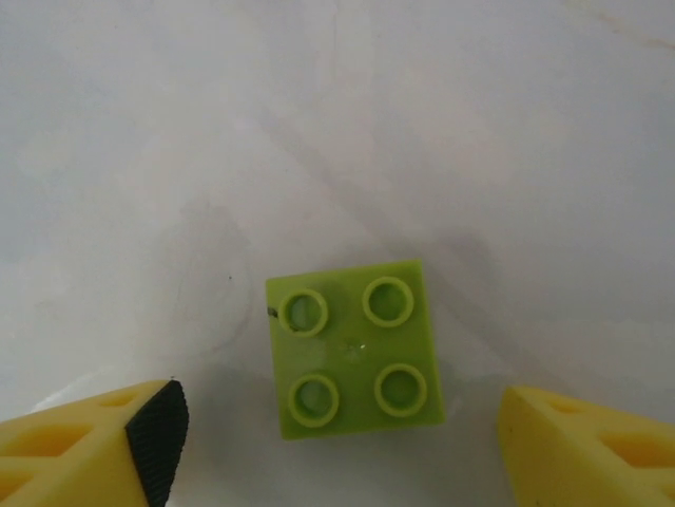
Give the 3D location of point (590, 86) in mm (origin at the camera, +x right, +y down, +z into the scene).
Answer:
(64, -42, 103)

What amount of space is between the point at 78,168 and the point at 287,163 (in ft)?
0.190

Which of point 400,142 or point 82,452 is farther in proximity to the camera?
point 400,142

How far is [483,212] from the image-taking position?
3.98 inches

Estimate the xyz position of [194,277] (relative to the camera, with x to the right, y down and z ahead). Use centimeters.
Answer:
(-3.6, 0.6, 10.5)

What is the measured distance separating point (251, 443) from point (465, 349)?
55mm

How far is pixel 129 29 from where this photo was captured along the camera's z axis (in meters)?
0.117

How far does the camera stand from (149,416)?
78 mm

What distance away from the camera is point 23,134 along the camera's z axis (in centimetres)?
11.5

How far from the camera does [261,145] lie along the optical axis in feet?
0.356

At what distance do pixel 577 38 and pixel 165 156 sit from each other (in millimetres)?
112

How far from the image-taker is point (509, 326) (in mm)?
97

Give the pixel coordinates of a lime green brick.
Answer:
(353,349)

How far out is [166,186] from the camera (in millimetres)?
109

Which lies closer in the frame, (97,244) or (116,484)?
(116,484)

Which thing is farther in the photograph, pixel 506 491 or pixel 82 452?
pixel 506 491

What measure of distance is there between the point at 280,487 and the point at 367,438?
0.024m

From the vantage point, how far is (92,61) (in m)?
0.116
